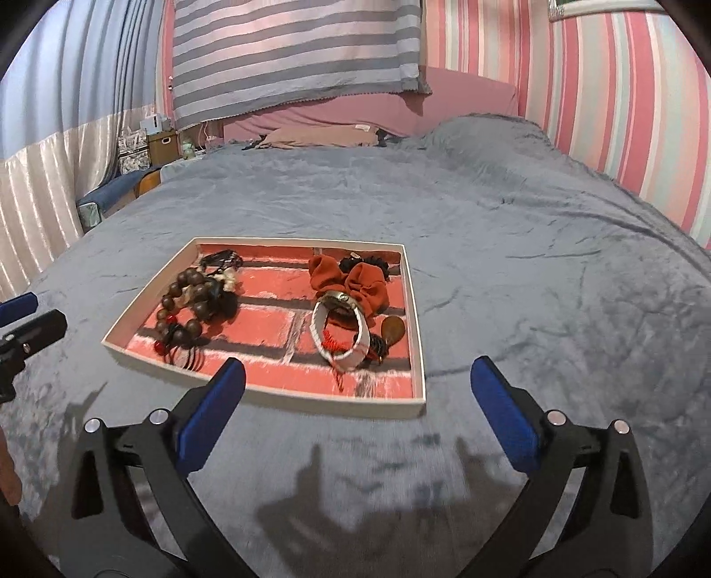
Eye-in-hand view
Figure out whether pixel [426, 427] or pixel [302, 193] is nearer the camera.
Pixel [426, 427]
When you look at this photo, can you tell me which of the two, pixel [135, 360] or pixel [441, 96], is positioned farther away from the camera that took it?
Pixel [441, 96]
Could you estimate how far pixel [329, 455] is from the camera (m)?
About 0.178 metres
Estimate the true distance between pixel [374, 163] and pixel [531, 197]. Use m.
About 0.600 metres
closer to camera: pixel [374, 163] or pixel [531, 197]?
Pixel [531, 197]
